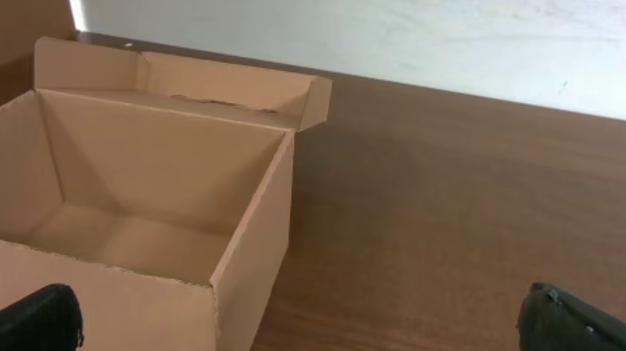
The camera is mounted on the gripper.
In the left-right direction, how far is the box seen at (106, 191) from the fingers? Use inches.
Left by 6.1 inches
distance camera the box
Use inches.
~13.9 inches
